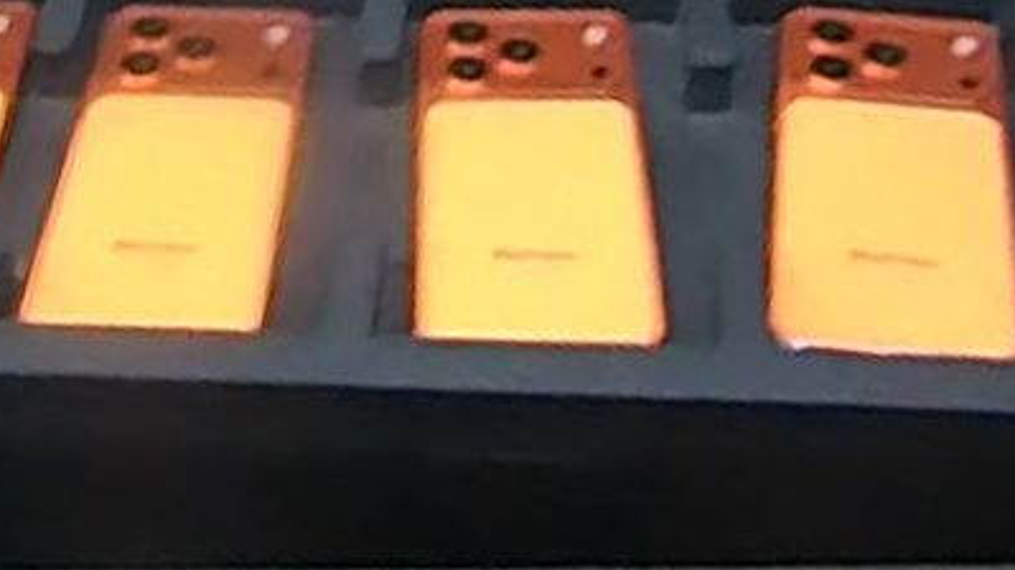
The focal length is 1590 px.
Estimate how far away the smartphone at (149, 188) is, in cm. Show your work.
Edges: (196, 5), (140, 328)
Real size across the view ≈ 11.1 cm
Size in the image = √((196 - 140)² + (328 - 5)²) = 328 px
Distance = focal length · real size / size in the image = 1590 · 11.1 / 328 = 53.8 cm
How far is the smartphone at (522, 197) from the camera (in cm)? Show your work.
Edges: (538, 9), (538, 345)
Real size across the view ≈ 11.2 cm
Size in the image = 345 - 9 = 336 px
Distance = focal length · real size / size in the image = 1590 · 11.2 / 336 = 53.0 cm
